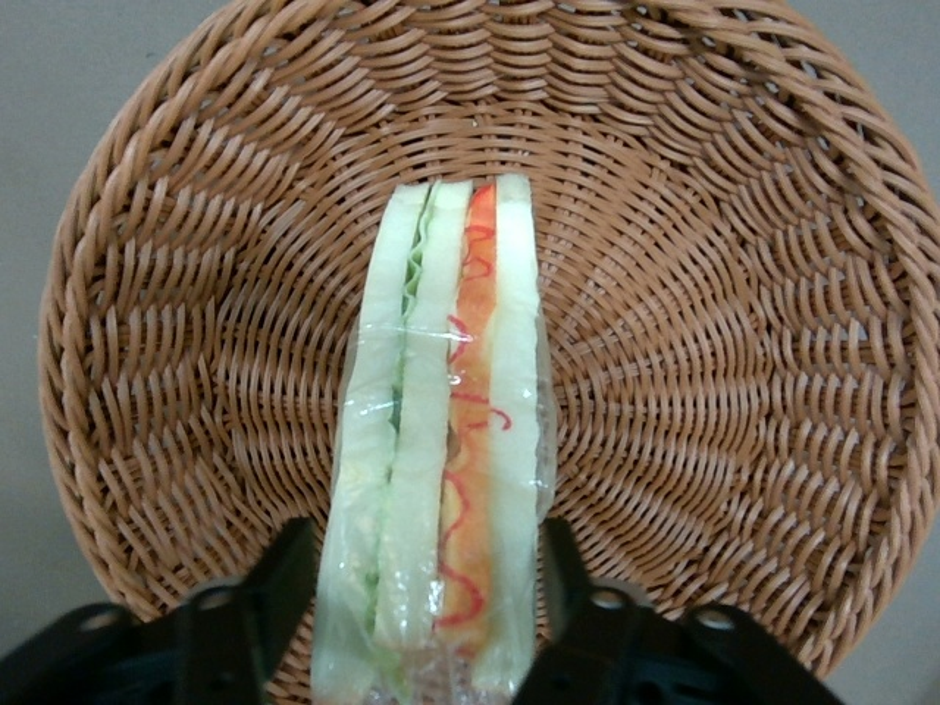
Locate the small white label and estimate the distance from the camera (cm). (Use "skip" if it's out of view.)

skip

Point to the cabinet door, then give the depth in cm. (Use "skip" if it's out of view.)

skip

